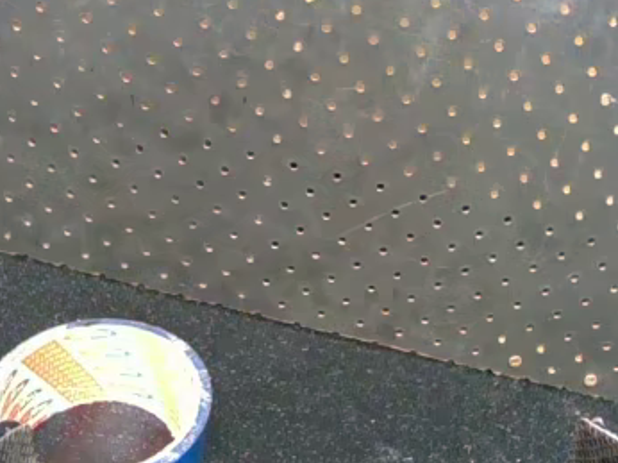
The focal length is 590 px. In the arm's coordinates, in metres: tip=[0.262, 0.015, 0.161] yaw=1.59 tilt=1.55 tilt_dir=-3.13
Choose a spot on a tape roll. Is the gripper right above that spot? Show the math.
Tape roll: at (93, 442)
Going straight down, the gripper lands: below the picture
Gap right in the picture ≈ -0.067 m
Gap up in the picture ≈ 0.118 m
Picture right, in the arm's axes = (cos(yaw), sin(yaw)) = (cos(1.59), sin(1.59)) = (-0.019, 1.000)
Picture up, in the arm's axes = (-sin(yaw), cos(yaw)) = (-1.000, -0.019)
Move = gap right * picture right + gap up * picture up = -0.067 * (-0.019, 1.000) + 0.118 * (-1.000, -0.019) = (-0.117, -0.069) m
Target = tip + move = (0.262, 0.015) + (-0.117, -0.069) = (0.145, -0.054) m
Distance to move = sqrt((-0.117)^2 + (-0.069)^2) = 0.136 m
Lined up (within 0.02 m)? 0.136 >= 0.02, so no
